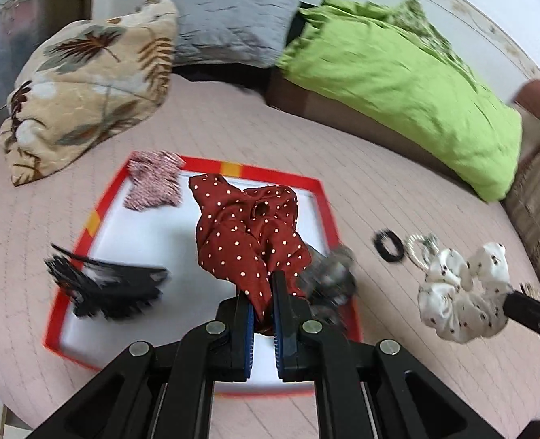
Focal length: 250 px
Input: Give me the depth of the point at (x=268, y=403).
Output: approximately 16 centimeters
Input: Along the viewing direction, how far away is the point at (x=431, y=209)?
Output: approximately 43 centimeters
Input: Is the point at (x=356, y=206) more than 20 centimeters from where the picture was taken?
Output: yes
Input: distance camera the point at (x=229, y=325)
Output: approximately 8 centimeters
